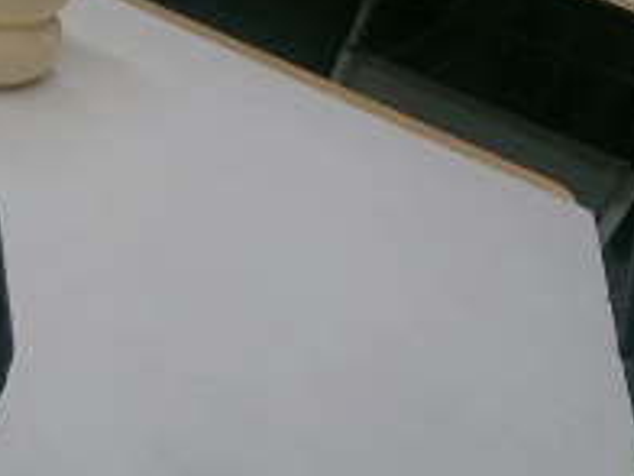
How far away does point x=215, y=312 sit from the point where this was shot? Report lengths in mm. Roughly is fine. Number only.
255

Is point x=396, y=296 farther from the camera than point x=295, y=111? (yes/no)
No

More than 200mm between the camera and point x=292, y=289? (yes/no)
Yes

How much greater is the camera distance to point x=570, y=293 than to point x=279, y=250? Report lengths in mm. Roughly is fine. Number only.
80

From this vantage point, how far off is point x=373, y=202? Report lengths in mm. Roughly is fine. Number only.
386

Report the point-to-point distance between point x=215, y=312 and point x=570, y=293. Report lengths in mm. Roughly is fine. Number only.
215

